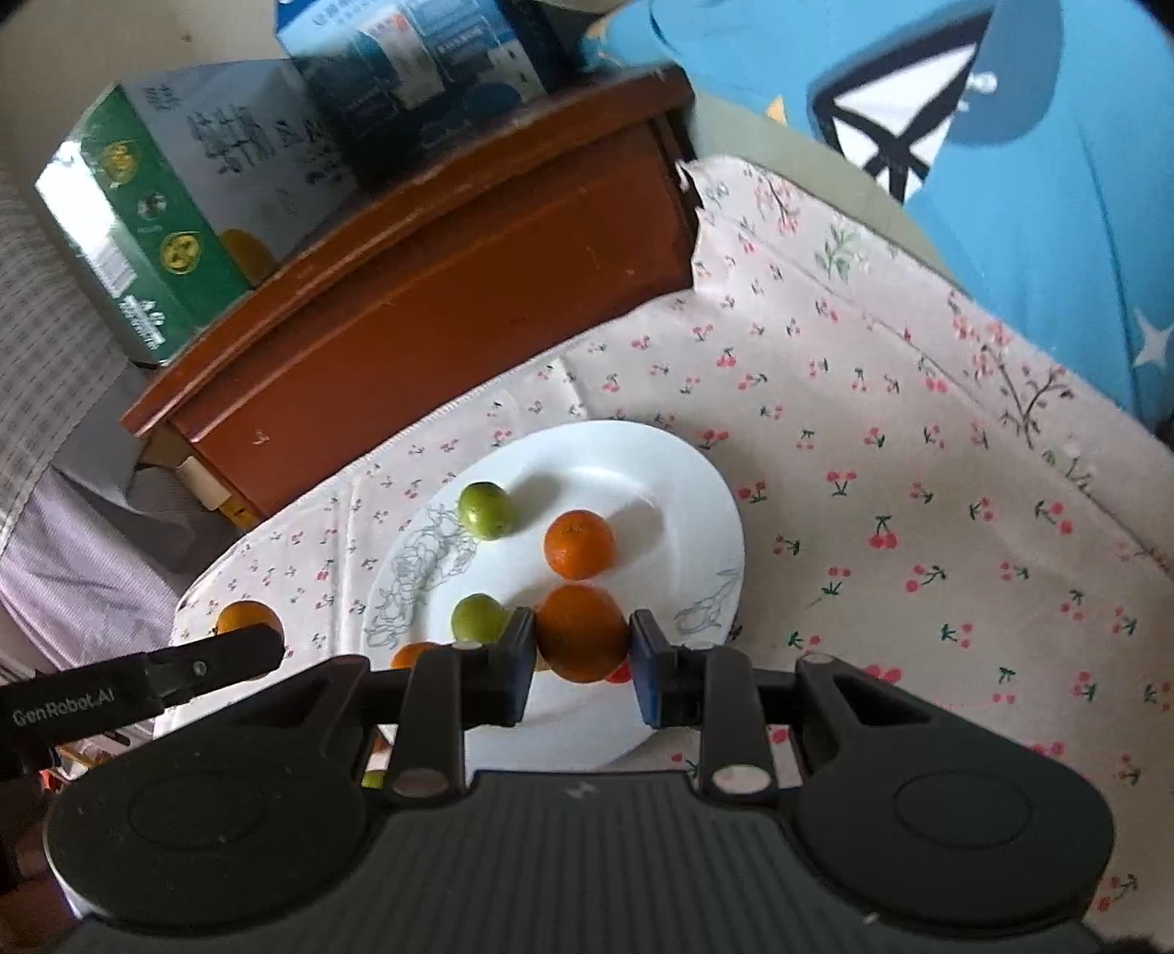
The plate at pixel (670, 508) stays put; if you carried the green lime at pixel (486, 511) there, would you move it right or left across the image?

Right.

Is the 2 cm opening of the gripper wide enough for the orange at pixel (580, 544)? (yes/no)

No.

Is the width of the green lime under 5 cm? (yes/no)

Yes.

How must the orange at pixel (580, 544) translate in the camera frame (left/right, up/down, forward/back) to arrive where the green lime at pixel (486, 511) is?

Left by 5 cm, up by 1 cm and forward by 4 cm.

